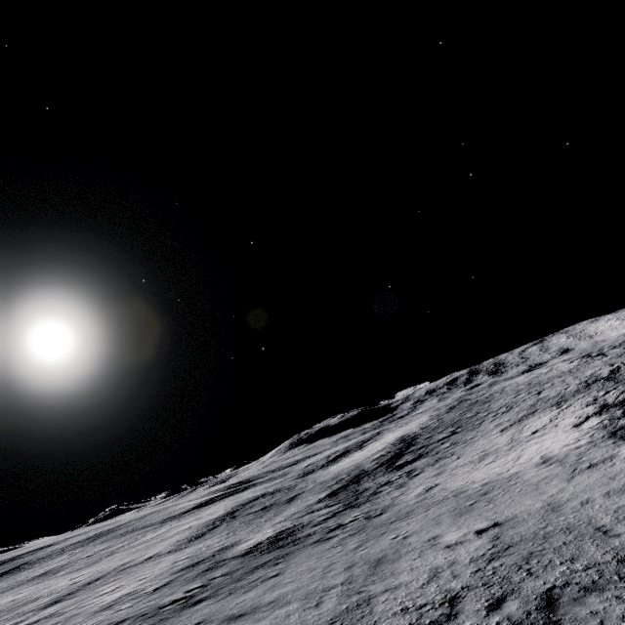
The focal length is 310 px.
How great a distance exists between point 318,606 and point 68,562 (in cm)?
4679

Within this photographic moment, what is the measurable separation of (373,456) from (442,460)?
12.5 meters

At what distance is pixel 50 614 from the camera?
57.8ft

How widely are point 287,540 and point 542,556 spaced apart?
13.2m

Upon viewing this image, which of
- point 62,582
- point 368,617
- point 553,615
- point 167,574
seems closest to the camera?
point 553,615

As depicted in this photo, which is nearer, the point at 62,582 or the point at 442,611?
the point at 442,611

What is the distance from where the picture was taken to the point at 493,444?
74.0 feet

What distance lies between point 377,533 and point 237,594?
614 cm

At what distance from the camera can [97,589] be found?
19.9m

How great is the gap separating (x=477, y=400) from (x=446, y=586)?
41.2 meters

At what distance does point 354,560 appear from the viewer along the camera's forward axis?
1184 centimetres

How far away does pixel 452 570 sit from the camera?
8.95 meters

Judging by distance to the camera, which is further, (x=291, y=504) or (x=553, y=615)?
(x=291, y=504)

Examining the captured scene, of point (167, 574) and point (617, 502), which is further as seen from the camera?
point (167, 574)

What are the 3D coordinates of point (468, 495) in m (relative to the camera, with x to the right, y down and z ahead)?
(7.30, 8.58, 14.65)

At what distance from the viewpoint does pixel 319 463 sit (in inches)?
2039

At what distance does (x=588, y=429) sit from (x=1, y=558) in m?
100

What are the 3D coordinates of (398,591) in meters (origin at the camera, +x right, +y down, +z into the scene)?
(2.45, 7.90, 8.85)

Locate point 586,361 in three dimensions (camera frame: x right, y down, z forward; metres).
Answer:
(34.54, 6.22, 39.41)

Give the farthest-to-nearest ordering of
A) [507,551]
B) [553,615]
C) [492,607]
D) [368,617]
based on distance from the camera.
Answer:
1. [507,551]
2. [368,617]
3. [492,607]
4. [553,615]

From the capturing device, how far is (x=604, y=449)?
549 inches

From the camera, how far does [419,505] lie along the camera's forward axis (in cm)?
1590

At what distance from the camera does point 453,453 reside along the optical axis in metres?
24.3
